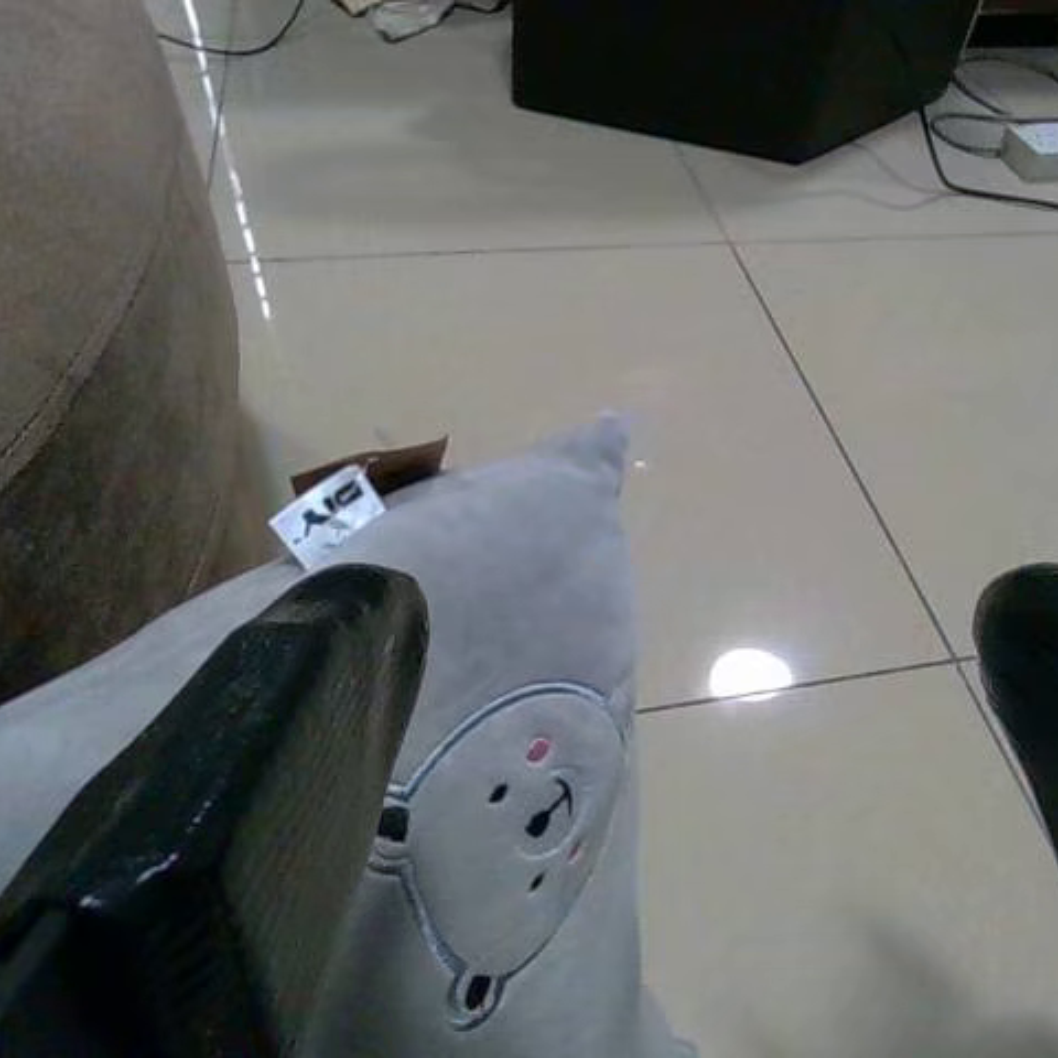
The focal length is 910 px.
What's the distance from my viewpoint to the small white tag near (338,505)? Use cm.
24.2 cm
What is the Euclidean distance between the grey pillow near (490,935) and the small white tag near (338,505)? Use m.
0.118 m
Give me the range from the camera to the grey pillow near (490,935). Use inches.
9.0 in
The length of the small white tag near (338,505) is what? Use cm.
2.8 cm
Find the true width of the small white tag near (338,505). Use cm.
1.5 cm
